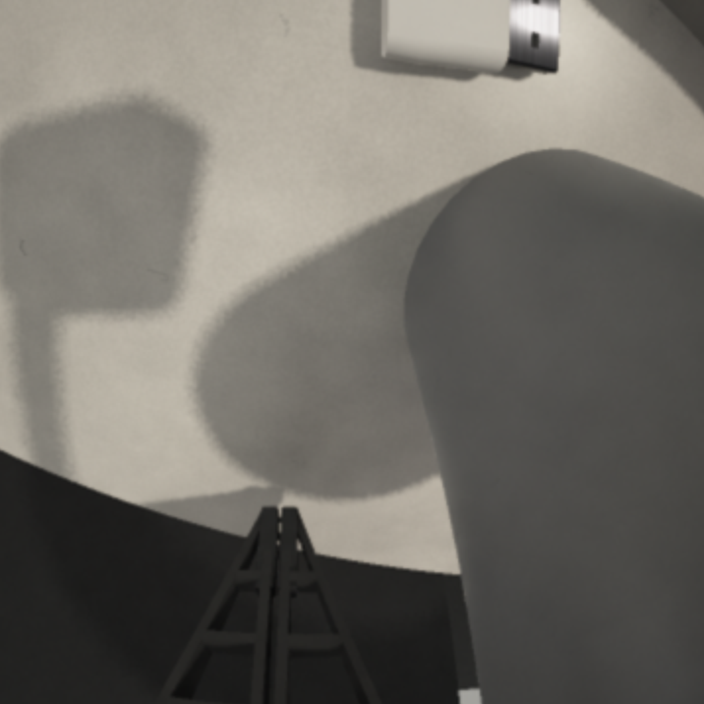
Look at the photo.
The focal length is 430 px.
Must the end effector translate rightward to align with the plug @ x=467, y=10? (Y/N) Y
How far off are the gripper fingertips from the mug? (Unit: cm) A rough figure will do. 11 centimeters
What's the remaining forward stroke to the spot at x=18, y=638? (Unit: cm) A rough figure will do. 1 centimeter
Give me the fingertip distance to the spot at x=594, y=134. (Unit: cm) A rough figure will do. 13 centimeters
